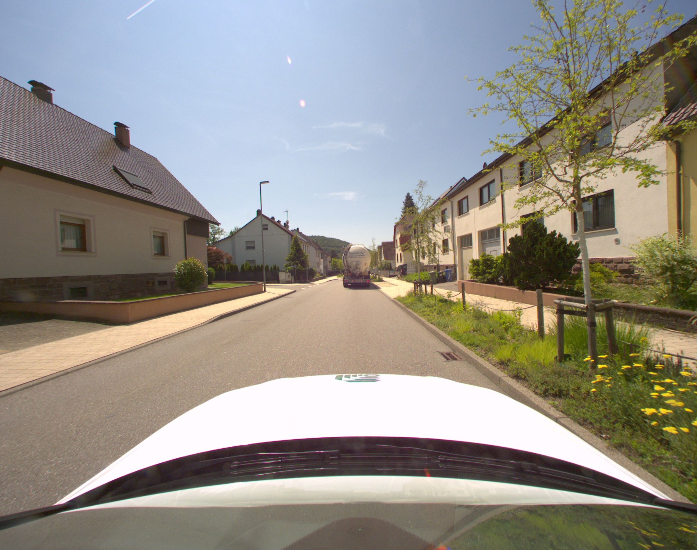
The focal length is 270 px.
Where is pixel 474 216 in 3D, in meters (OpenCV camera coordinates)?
(9.06, -4.16, 19.52)

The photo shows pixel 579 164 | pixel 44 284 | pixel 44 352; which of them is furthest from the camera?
pixel 44 284

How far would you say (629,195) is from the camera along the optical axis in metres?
8.47

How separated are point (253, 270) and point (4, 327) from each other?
28.1 m

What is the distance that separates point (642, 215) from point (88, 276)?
19.5 meters

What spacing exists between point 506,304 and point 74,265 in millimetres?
15963

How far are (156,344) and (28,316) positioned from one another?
5.37 meters

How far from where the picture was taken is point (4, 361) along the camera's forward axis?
4949mm

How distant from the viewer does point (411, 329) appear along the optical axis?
23.3 ft

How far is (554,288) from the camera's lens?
32.3 feet

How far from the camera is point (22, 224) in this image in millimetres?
8927

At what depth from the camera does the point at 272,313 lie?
1055 centimetres

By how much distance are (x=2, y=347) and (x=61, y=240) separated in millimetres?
6077

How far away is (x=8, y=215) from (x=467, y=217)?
76.0 feet

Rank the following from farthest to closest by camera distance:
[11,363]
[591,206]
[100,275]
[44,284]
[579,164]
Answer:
[100,275] → [591,206] → [44,284] → [11,363] → [579,164]

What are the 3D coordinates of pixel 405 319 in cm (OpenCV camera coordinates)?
(179, 138, 857)

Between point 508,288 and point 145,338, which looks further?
point 508,288

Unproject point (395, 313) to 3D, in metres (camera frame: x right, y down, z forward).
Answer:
(1.68, 1.37, 9.77)

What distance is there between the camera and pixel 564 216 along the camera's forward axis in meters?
11.1

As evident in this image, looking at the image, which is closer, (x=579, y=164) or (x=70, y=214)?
(x=579, y=164)

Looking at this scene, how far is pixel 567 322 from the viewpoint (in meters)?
3.95

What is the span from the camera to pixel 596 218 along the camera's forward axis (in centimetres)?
978

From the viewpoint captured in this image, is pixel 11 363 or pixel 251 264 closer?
pixel 11 363
